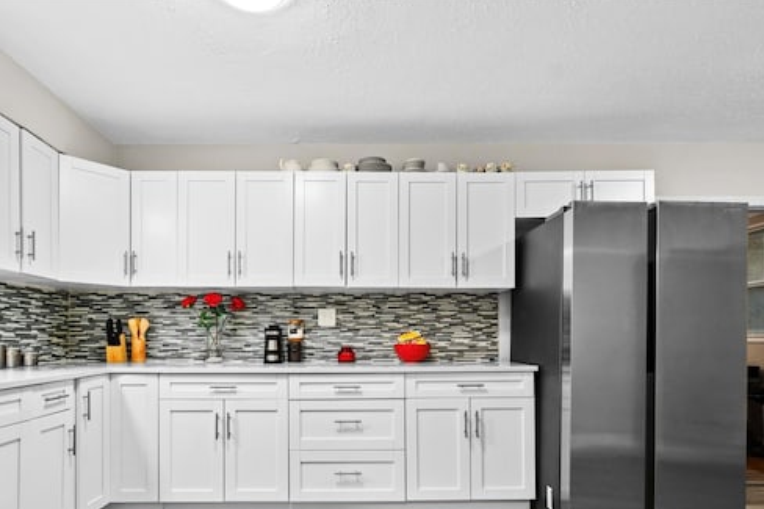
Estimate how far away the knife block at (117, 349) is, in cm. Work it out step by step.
Opposite edges: (121, 333), (121, 363)
Real size ≈ 21.7 cm
Apparent size = 363 − 333 = 30 px
Focal length ≈ 580 px
Distance = focal length × real size ÷ apparent size = 580 × 21.7 ÷ 30 = 419.5 cm
